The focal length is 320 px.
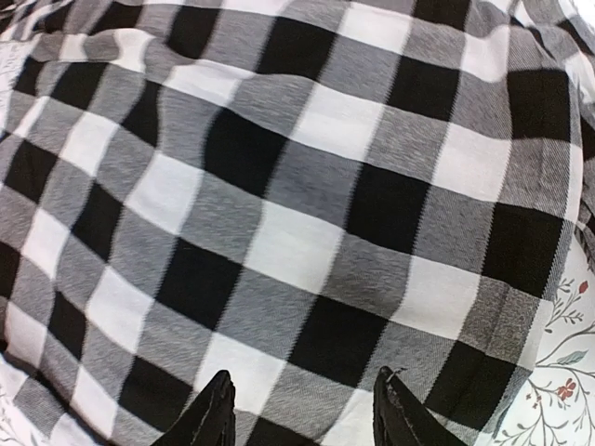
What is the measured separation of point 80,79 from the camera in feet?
0.61

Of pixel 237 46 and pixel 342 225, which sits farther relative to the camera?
pixel 237 46

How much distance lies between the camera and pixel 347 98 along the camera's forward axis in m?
0.17

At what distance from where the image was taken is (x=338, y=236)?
6.09 inches

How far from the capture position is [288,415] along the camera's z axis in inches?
5.75

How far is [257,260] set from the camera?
15.9 centimetres

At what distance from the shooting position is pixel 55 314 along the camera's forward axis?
0.17m

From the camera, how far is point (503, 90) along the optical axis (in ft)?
0.50

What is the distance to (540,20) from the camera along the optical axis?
167 mm

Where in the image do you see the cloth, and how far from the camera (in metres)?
(307, 186), 0.162 metres

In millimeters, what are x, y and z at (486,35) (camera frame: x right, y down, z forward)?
(122, -121, 157)

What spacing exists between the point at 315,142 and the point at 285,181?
0.03 meters

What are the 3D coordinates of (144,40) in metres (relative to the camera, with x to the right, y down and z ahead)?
(-0.111, -0.130, 0.183)

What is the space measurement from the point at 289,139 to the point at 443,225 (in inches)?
3.72

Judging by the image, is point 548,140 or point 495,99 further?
point 495,99

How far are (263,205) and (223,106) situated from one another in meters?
0.06

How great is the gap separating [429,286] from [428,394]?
60 mm
